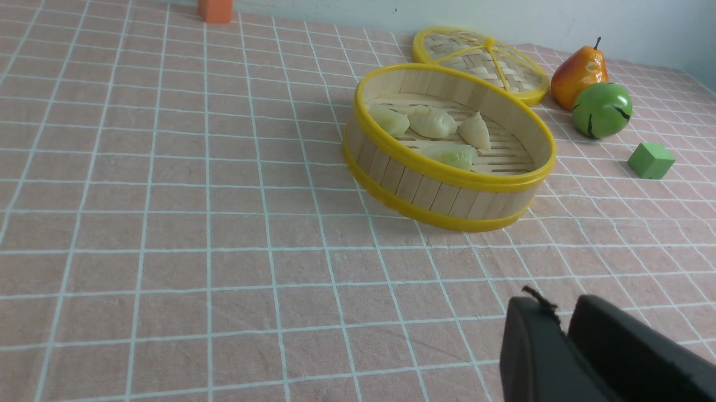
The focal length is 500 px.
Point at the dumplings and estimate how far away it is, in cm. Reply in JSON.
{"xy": [430, 121], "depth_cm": 56.0}
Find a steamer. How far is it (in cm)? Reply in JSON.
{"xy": [447, 199], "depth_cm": 48.2}
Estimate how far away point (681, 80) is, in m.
1.123
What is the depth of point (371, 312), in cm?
40.6
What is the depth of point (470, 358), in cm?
39.7
